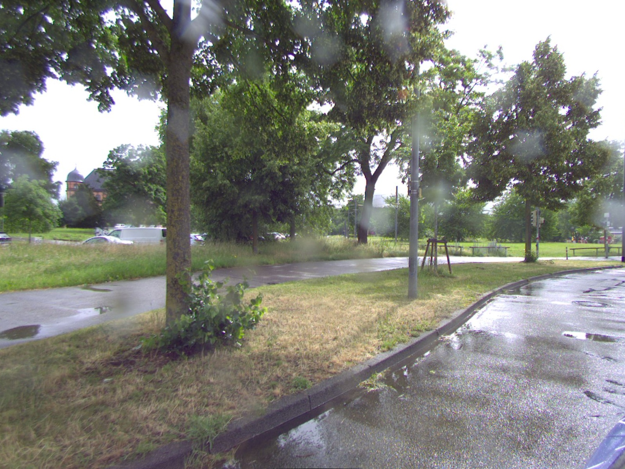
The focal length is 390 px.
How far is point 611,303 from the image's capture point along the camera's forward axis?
847 centimetres

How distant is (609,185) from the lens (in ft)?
115

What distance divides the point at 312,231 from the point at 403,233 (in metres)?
36.1

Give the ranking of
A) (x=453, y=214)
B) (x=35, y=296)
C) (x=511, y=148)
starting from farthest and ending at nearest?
(x=453, y=214) → (x=511, y=148) → (x=35, y=296)

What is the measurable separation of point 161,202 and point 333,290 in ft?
215

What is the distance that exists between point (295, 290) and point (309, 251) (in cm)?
1115

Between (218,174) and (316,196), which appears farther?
(316,196)

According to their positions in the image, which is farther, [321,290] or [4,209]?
[4,209]

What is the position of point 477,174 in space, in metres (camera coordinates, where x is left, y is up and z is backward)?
(-8.87, 3.10, -20.59)

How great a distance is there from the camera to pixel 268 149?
7.66m

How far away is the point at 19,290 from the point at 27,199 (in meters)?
29.4

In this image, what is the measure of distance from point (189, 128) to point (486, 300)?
7.31 m

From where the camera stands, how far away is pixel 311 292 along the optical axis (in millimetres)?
9149

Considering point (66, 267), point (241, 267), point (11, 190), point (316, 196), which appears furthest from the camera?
point (11, 190)

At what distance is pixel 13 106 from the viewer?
220 inches

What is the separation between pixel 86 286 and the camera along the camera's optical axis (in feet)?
33.1

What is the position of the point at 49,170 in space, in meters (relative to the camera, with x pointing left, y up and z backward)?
(42.70, 10.00, -63.84)

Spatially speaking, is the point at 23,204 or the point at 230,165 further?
the point at 23,204

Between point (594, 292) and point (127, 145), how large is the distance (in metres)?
70.0

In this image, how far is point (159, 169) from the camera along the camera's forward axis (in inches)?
2750

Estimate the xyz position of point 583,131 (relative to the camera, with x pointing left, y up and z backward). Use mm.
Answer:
(-14082, 5166, -19859)

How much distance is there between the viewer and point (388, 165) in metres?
21.7

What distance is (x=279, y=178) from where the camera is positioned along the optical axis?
16522 mm
